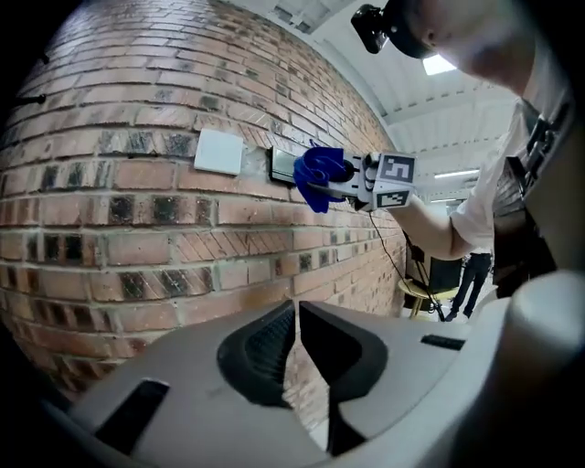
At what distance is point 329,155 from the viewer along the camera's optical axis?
21.6 cm

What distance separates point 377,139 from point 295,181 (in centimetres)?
118.2

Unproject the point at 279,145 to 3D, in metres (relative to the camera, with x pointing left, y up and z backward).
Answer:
(0.039, 0.226, -0.324)

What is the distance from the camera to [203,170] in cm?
21.5

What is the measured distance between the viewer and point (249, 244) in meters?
0.275

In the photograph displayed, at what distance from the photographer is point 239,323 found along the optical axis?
6.9cm

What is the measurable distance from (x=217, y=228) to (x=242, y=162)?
148mm

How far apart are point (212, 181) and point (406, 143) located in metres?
3.360

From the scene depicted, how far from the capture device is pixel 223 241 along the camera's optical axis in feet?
0.791

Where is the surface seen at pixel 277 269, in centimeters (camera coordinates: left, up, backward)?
(4.0, -8.7, -31.6)

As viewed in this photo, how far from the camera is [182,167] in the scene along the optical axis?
0.629 ft

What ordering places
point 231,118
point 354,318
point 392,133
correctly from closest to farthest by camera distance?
point 354,318
point 231,118
point 392,133

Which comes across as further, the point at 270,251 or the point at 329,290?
the point at 329,290

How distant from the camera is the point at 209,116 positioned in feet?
0.693

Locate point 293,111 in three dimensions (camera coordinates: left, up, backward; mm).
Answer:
(2, 384, -358)

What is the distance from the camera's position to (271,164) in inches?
11.91

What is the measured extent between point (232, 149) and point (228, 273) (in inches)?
9.74

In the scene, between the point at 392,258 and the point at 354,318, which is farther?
the point at 392,258

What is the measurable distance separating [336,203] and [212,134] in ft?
1.370

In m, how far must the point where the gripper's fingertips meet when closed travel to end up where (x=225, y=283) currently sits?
0.197

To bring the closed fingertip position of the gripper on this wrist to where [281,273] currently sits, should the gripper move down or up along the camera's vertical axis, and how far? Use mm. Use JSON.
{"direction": "down", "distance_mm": 47}

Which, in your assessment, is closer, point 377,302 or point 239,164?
point 239,164

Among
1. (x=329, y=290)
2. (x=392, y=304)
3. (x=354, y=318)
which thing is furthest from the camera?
(x=392, y=304)

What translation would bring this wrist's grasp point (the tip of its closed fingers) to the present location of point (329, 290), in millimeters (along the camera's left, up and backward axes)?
(-112, -145, -335)

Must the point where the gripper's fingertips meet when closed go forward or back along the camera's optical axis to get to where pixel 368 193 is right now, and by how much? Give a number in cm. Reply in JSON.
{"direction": "forward", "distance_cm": 11.0}

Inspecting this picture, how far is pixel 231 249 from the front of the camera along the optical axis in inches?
9.88

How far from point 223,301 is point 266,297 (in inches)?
3.80
